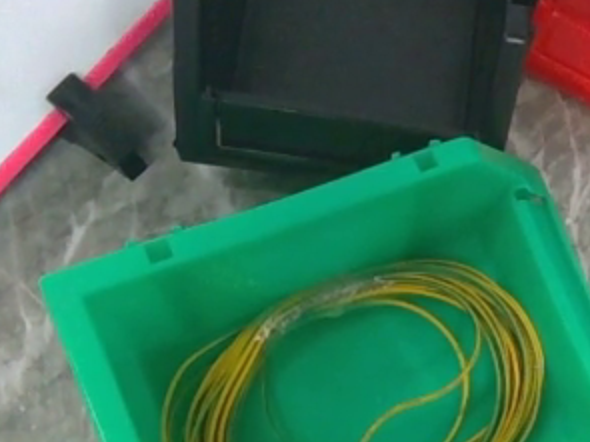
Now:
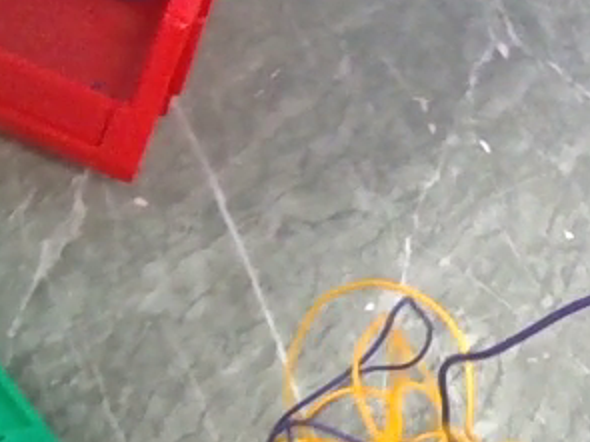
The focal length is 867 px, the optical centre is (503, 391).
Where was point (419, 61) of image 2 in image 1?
out of view
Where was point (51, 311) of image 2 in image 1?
out of view
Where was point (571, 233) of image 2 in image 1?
out of view
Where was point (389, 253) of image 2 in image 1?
out of view
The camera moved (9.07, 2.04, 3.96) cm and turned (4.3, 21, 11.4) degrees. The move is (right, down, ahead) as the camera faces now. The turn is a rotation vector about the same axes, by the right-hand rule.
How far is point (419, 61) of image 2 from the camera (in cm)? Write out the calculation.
Match in image 1: out of view, so can't triangulate
Depth by eye ≈ 47.5 cm
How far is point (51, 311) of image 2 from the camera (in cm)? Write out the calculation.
Match in image 1: out of view, so can't triangulate
Depth by eye ≈ 33.5 cm
